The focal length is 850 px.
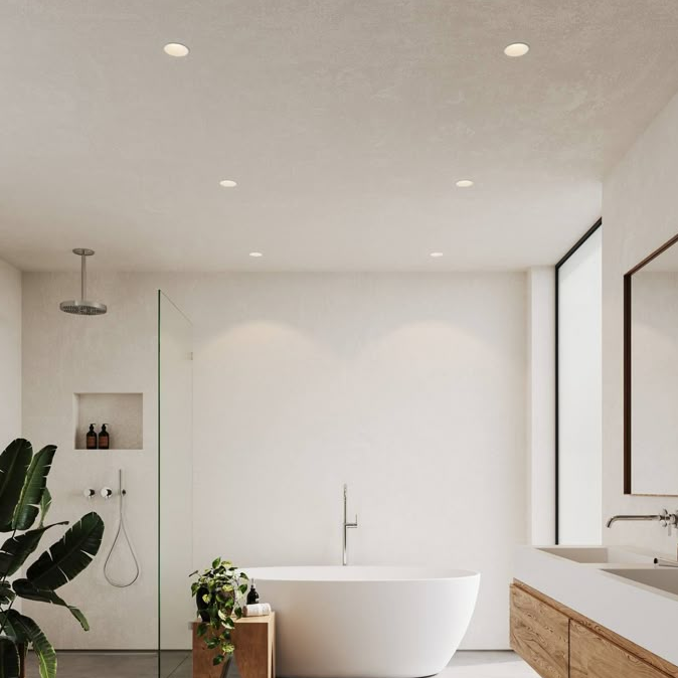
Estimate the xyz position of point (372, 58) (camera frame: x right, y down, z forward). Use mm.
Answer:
(110, -913, 2749)

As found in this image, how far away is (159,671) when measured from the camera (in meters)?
4.62

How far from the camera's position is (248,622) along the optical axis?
4764 millimetres

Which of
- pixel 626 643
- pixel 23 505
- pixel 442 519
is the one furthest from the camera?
pixel 442 519

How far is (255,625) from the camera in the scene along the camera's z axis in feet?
15.6

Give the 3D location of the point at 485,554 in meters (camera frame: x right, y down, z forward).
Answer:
(1.02, 1.50, 5.89)

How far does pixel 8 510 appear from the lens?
399 cm

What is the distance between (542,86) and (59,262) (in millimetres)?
3893

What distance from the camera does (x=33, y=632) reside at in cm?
394

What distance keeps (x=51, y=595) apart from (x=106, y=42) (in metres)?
2.59

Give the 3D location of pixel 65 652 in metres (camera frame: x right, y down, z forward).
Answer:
(-1.88, 2.16, 5.88)

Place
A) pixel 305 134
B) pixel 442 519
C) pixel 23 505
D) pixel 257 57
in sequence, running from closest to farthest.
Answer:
pixel 257 57 < pixel 305 134 < pixel 23 505 < pixel 442 519

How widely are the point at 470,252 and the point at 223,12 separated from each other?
10.8ft

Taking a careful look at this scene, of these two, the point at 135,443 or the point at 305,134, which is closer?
the point at 305,134

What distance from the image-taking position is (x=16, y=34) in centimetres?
259

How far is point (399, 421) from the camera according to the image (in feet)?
19.7

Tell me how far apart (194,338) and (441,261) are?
1.85 meters

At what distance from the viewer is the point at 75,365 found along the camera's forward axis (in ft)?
20.0

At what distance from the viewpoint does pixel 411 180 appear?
403cm

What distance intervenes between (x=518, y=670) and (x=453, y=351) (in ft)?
7.00

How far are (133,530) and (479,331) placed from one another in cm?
281

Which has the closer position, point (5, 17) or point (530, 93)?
point (5, 17)
